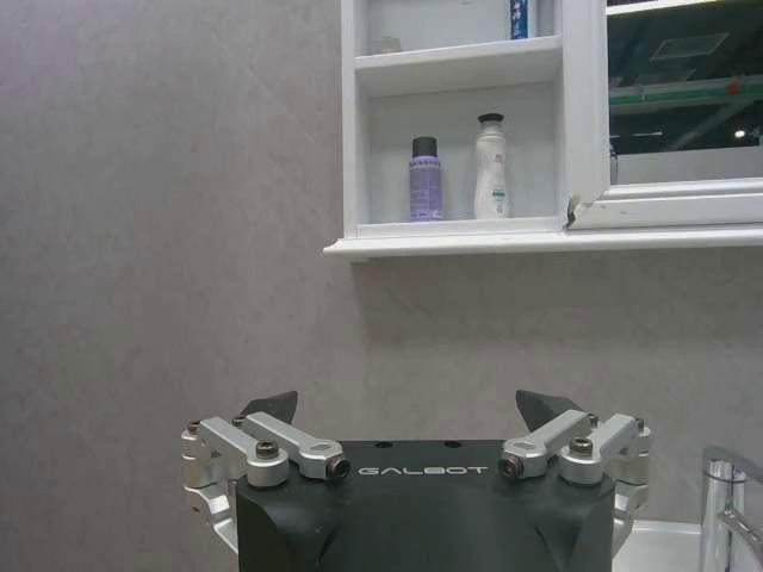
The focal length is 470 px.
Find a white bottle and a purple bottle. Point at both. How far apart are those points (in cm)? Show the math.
White bottle: pixel (491, 201), depth ≈ 61.1 cm
Purple bottle: pixel (425, 163), depth ≈ 62.3 cm
Offset across the image ≈ 10.2 cm
Depth offset = 62.3 - 61.1 = 1.2 cm
Distance = √(offset across the image² + depth offset²) = √(10.2² + 1.2²) = 10.3 cm
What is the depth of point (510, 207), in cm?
65.9
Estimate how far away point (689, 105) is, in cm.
55.0
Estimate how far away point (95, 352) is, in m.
0.80
